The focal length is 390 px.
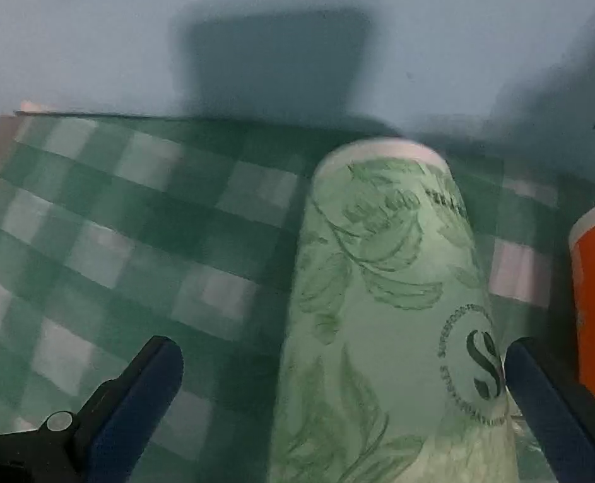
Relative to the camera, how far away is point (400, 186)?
0.386 feet

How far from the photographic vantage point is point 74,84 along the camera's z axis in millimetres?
204

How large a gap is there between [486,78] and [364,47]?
2.19 inches

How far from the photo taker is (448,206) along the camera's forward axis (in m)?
0.12

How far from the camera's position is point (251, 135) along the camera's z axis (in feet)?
0.67

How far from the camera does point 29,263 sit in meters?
0.18

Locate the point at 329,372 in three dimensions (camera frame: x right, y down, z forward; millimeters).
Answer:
(8, 33, 93)

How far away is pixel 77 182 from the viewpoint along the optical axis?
202 millimetres

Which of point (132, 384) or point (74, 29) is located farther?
point (74, 29)

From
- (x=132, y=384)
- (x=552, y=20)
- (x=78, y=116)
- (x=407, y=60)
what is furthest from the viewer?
(x=78, y=116)

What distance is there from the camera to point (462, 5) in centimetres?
11.5

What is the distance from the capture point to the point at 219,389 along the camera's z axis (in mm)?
157

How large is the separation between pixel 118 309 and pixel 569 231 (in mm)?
236

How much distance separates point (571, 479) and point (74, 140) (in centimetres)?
28.0

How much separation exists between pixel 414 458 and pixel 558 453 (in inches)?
1.33

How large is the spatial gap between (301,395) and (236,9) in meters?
0.15

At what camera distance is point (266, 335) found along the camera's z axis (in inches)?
6.49

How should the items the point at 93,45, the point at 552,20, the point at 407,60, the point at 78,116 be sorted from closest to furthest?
1. the point at 552,20
2. the point at 407,60
3. the point at 93,45
4. the point at 78,116

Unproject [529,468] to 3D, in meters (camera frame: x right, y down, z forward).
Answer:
(0.101, 0.106, 0.130)

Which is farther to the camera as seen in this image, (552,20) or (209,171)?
(209,171)

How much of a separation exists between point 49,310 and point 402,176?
18.4cm

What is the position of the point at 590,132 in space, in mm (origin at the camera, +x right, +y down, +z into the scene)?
(147, -55, 150)

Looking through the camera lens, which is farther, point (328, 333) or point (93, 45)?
point (93, 45)
